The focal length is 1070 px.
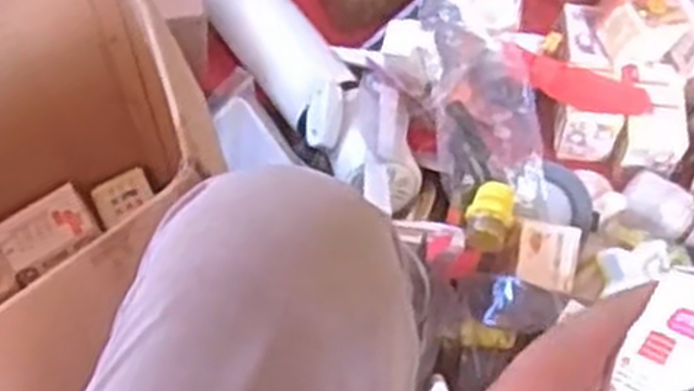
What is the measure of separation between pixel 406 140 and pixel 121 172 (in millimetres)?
254

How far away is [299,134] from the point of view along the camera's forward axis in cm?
100.5

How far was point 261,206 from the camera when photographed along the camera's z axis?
0.469m

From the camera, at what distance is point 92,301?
0.567 meters

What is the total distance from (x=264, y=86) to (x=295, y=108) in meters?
0.040

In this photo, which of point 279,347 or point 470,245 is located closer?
point 279,347

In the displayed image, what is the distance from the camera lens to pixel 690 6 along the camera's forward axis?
102.2cm

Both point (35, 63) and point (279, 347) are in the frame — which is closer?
point (279, 347)

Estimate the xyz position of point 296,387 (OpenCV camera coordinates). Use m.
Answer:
(-0.021, 0.079, 0.440)

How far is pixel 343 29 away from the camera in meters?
1.137

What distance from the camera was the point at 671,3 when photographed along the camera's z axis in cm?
101.8

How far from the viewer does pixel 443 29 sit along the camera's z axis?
3.202 feet

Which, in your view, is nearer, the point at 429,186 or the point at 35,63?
the point at 35,63

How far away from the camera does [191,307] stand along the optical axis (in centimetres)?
45.0

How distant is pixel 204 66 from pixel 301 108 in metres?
0.119

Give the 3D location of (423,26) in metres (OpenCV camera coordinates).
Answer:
(0.067, -0.150, 0.970)

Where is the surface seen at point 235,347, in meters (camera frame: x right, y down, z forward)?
(-0.046, 0.063, 0.439)

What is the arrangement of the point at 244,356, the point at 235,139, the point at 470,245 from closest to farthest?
the point at 244,356
the point at 470,245
the point at 235,139

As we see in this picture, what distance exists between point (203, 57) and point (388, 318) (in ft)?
2.051

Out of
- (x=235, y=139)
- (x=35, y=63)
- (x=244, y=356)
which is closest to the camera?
(x=244, y=356)

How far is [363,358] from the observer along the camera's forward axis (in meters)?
0.461

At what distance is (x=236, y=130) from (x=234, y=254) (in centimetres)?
56.3
